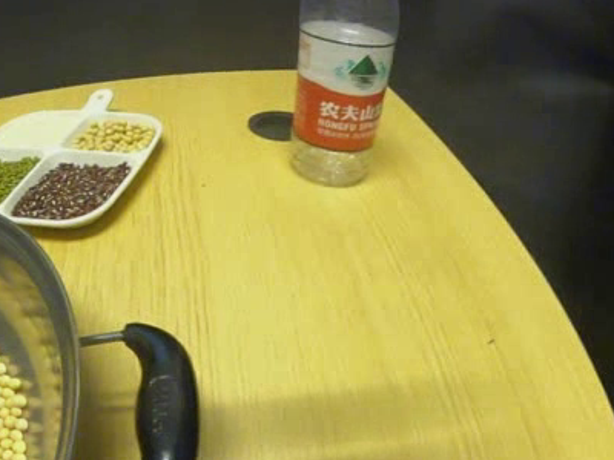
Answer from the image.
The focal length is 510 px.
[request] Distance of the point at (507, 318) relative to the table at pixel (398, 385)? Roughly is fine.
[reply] 10 centimeters
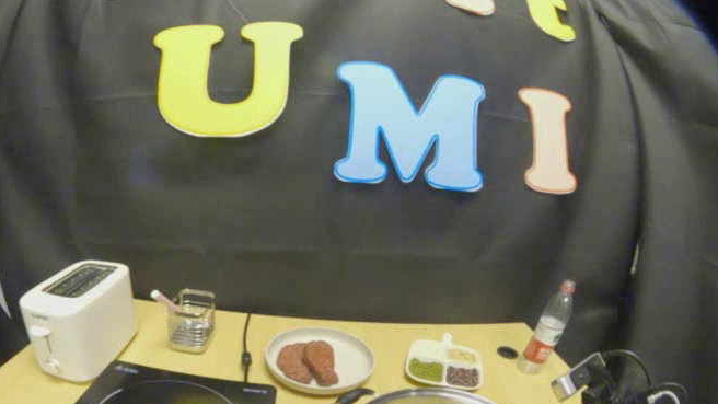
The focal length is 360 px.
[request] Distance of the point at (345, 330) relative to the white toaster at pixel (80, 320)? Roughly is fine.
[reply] 56 centimeters
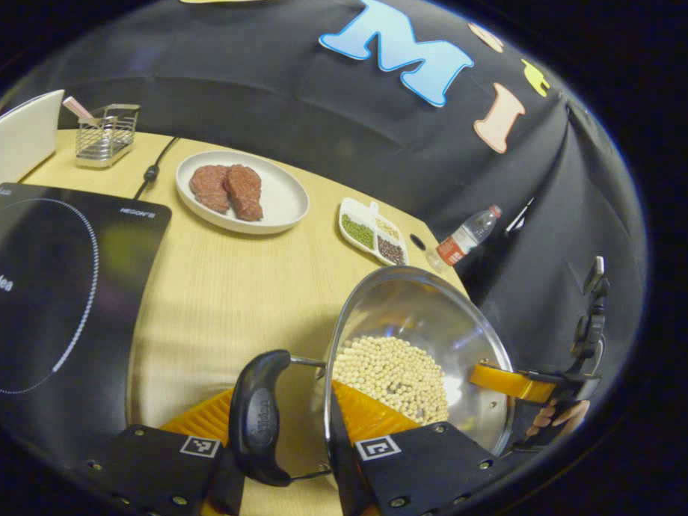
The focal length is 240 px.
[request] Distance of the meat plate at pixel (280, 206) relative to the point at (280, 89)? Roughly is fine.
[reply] 33 centimeters
